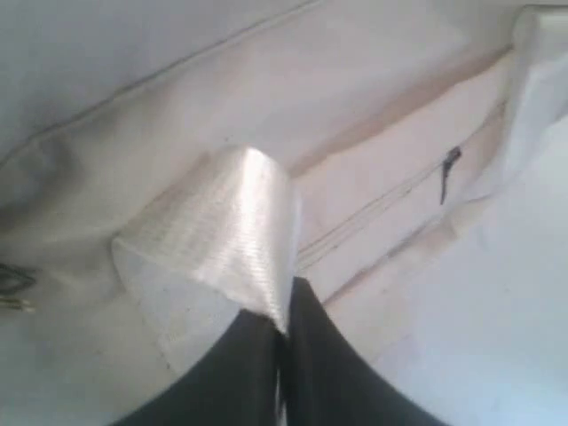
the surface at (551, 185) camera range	43 cm
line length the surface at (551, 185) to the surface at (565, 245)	6 cm
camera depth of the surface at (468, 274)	37 cm
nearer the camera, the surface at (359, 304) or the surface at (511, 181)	The surface at (359, 304)
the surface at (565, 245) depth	44 cm
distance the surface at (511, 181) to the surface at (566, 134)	10 cm
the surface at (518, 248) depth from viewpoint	40 cm
